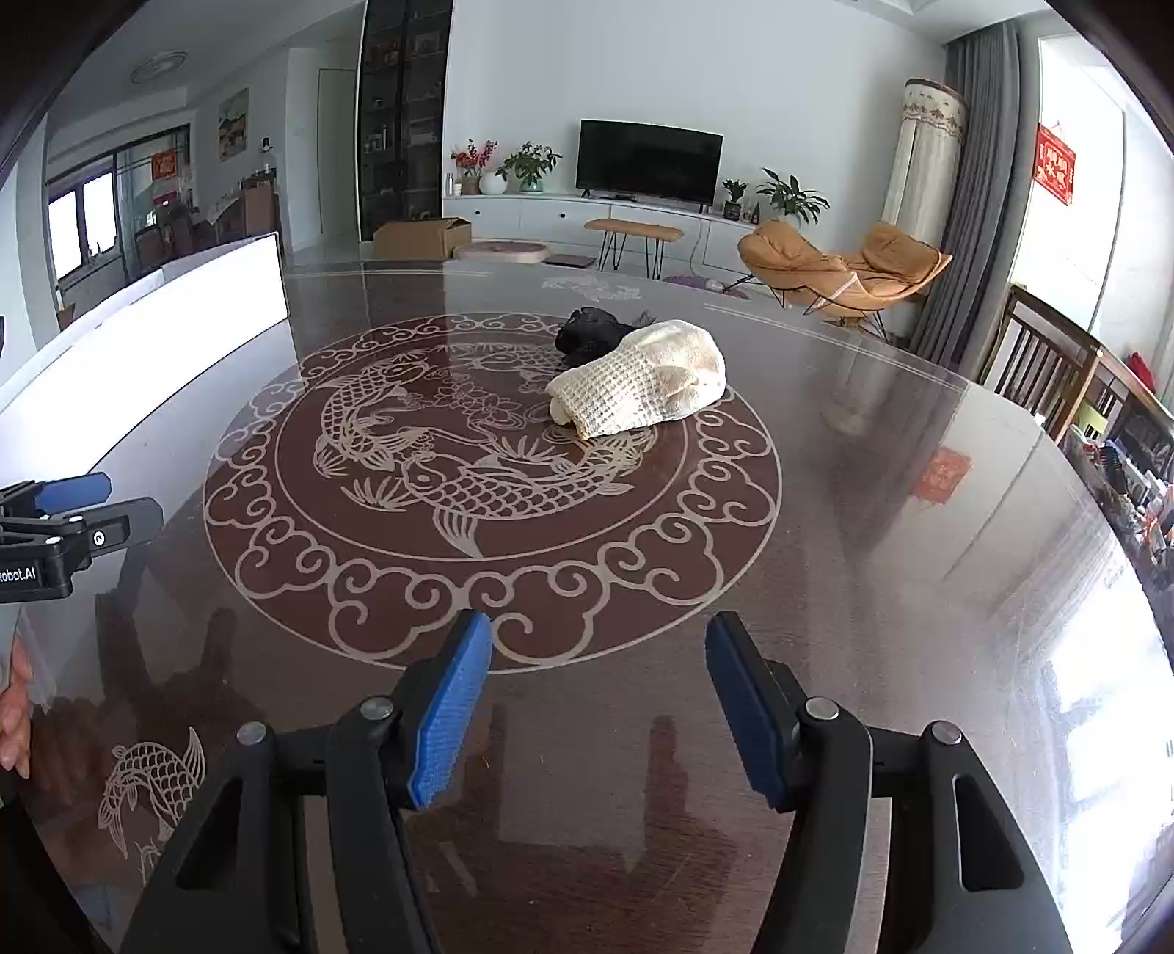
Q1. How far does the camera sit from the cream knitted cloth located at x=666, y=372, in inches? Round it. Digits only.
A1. 9

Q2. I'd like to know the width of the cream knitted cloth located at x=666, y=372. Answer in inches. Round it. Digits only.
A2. 2

